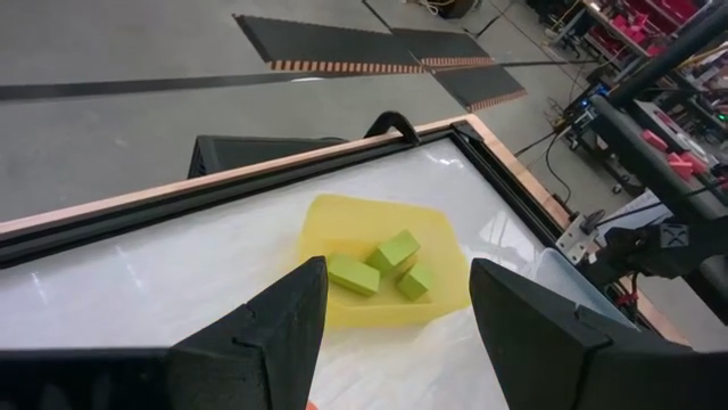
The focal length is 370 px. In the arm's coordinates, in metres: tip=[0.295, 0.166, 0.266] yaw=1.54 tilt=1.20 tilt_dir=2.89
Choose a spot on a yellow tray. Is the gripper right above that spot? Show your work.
Yellow tray: pixel (340, 222)
Going straight down, the gripper lands: below the image
Error right in the image ≈ 0.069 m
Error up in the image ≈ 0.226 m
Image right, in the arm's axes = (cos(yaw), sin(yaw)) = (cos(1.54), sin(1.54)) = (0.031, 1.000)
Image up, in the arm's axes = (-sin(yaw), cos(yaw)) = (-1.000, 0.031)
Move = error right × image right + error up × image up = 0.069 × (0.031, 1.000) + 0.226 × (-1.000, 0.031) = (-0.224, 0.076) m
Goal = tip + move = (0.295, 0.166) + (-0.224, 0.076) = (0.071, 0.242) m
Distance to move = √((-0.224)² + 0.076²) = 0.237 m
Lined up (within 0.02 m)? 0.237 ≥ 0.02, so no
